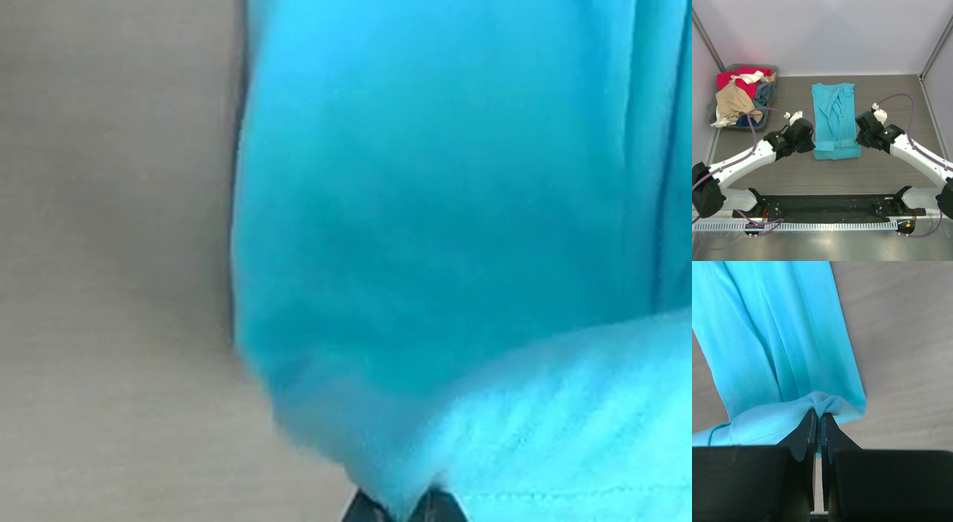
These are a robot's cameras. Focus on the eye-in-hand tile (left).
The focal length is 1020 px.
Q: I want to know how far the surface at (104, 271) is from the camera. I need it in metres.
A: about 0.248 metres
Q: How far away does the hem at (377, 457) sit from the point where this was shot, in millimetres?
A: about 151 millimetres
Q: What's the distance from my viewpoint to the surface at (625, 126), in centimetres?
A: about 28.6 centimetres
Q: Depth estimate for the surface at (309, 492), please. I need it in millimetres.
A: about 274 millimetres
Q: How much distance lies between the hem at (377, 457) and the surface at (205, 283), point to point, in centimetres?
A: about 11.5 centimetres
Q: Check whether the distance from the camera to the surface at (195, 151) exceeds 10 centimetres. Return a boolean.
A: true
